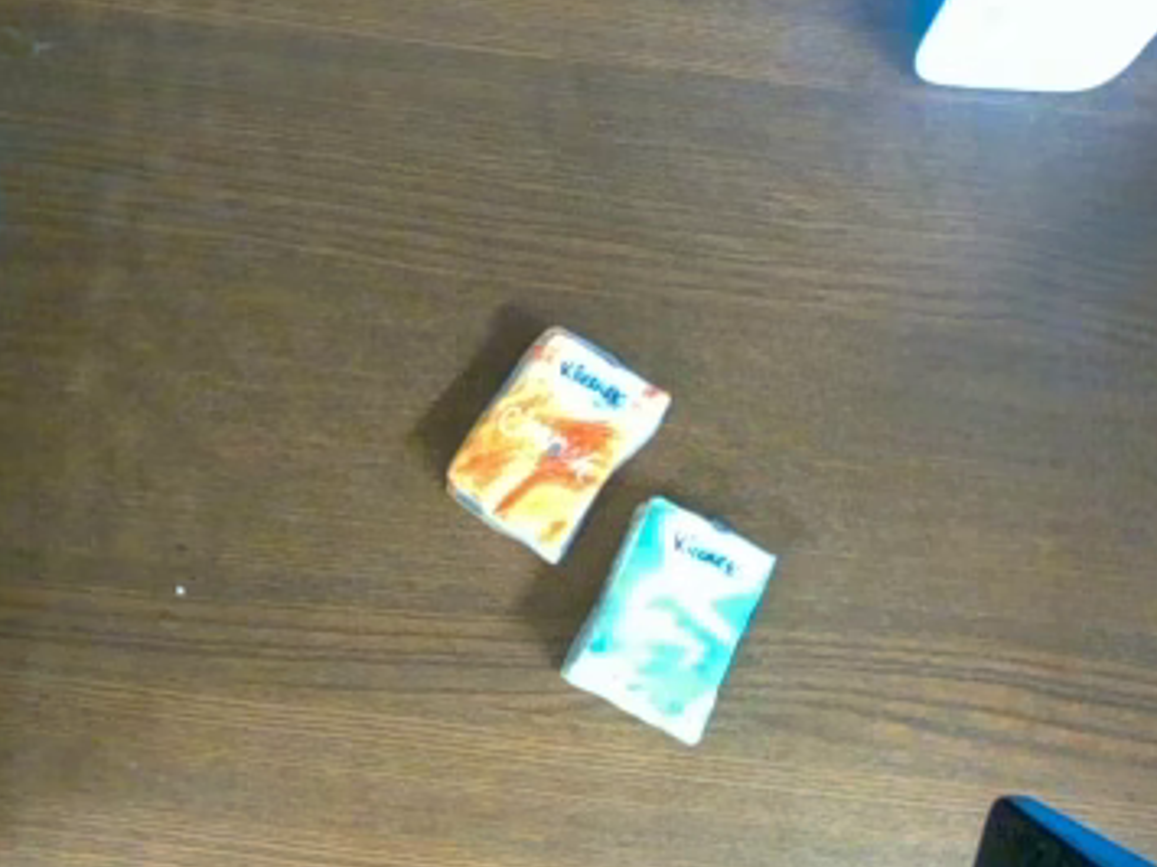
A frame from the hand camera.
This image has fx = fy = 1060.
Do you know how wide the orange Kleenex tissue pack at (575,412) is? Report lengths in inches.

2.0 inches

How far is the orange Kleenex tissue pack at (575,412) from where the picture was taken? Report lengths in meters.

0.399 meters

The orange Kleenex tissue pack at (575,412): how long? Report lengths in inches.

3.1 inches

